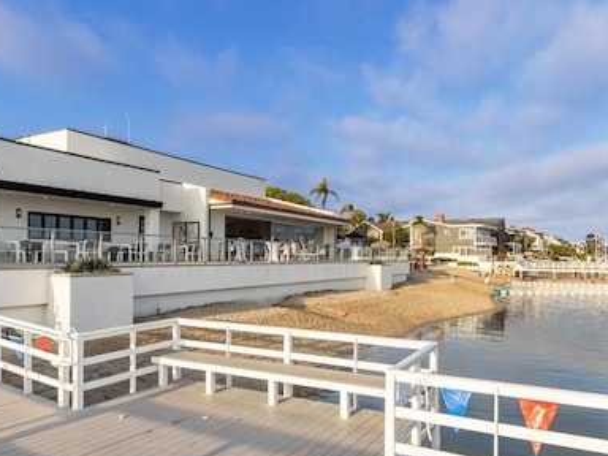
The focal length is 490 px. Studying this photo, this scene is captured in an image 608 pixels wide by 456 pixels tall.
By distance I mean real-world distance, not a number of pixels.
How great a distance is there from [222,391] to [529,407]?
4.51 meters

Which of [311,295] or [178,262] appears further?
[311,295]

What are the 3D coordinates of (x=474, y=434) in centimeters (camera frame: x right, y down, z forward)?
(304, 370, 842)

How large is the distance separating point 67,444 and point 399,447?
3.49 meters

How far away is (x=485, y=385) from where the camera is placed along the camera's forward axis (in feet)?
13.3

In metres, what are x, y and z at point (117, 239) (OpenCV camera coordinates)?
(-5.65, 0.41, 15.42)

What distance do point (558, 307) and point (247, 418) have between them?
32482 millimetres

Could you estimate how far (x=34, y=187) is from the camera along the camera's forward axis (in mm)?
16766

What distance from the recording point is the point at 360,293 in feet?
85.3

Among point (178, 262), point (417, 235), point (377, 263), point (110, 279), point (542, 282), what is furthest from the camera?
point (417, 235)

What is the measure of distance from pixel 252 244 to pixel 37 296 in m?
9.55

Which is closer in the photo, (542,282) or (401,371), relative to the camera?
(401,371)

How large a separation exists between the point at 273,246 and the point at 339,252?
674 cm

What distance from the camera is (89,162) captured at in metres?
19.3

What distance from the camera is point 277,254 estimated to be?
22686mm

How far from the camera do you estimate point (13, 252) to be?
12739 millimetres

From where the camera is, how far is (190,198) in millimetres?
24020

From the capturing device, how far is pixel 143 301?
1593 centimetres

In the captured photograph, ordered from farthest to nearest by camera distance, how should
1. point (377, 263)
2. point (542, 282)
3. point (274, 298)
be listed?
point (542, 282) → point (377, 263) → point (274, 298)

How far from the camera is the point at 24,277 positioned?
12302mm

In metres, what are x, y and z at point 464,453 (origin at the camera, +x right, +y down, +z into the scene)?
(2.56, 3.60, 7.49)

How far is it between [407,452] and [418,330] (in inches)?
721

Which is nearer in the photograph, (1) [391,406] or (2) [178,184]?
(1) [391,406]
